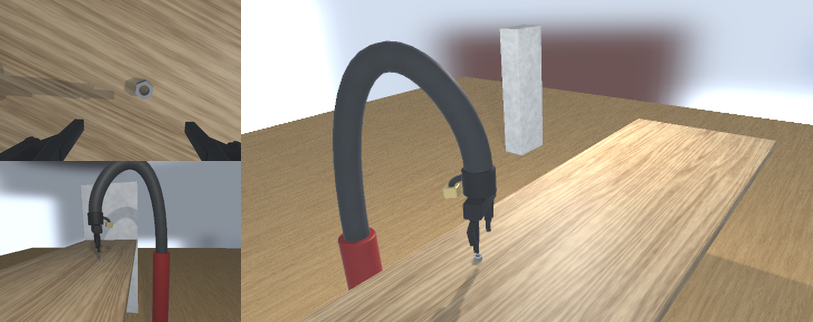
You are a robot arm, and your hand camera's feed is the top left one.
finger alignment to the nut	0.5 inches right and 0.4 inches up
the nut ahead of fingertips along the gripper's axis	2.0 inches
